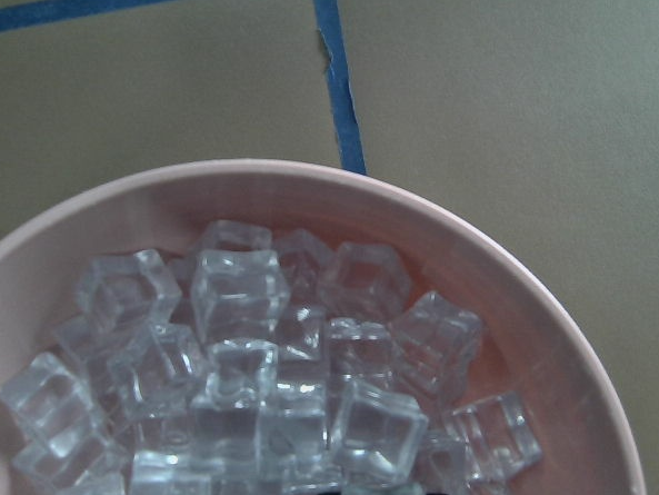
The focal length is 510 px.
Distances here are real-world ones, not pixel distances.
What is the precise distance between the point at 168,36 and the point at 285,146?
70mm

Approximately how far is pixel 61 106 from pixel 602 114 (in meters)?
0.236

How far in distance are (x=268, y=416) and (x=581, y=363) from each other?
0.090 metres

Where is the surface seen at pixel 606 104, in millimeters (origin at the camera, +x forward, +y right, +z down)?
(222, 121, -63)

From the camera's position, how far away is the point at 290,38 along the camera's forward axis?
224mm

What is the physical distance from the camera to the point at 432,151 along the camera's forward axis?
0.732ft

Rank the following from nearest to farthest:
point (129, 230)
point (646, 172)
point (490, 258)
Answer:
point (490, 258) → point (129, 230) → point (646, 172)

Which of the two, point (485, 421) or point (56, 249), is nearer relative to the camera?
point (56, 249)

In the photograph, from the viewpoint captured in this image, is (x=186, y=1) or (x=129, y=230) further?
(x=186, y=1)

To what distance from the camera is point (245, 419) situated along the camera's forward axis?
0.508 feet

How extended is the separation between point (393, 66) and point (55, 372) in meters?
0.176

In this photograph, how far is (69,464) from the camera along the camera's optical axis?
17.2cm

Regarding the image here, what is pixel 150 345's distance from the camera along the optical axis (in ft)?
0.554

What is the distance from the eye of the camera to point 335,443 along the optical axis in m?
0.158

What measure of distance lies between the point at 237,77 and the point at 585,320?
185 mm

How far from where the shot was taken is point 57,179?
226mm

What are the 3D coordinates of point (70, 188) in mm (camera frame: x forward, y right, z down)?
(226, -113, -26)

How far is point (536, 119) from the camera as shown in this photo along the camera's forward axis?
0.223 metres

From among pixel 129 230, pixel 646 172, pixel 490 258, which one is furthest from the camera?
pixel 646 172

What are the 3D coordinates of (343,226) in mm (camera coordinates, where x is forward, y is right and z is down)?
(167, 5, -7)

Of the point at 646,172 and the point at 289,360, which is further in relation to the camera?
the point at 646,172

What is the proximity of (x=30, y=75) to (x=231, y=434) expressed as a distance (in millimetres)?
180

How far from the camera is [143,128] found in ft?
0.739
